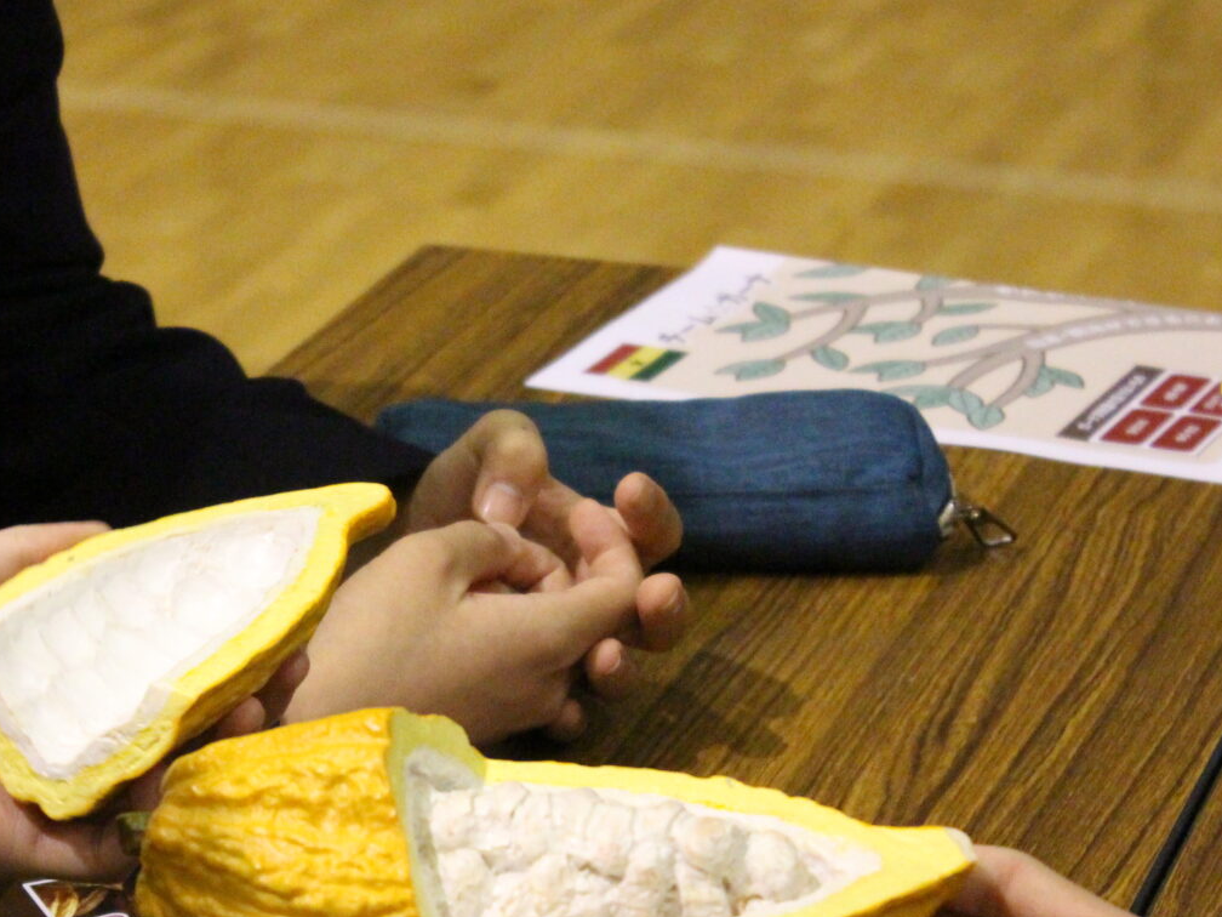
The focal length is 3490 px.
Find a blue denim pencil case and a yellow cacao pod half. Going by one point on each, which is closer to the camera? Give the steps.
Blue denim pencil case: at (755, 474), depth: about 124.5 cm
Yellow cacao pod half: at (524, 873), depth: about 92.3 cm
Depths: 92.3 < 124.5
Answer: yellow cacao pod half
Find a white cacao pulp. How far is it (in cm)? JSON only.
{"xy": [606, 860], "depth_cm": 91.5}
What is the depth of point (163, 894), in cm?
96.7
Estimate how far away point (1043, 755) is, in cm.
111.3
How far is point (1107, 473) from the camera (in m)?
1.308
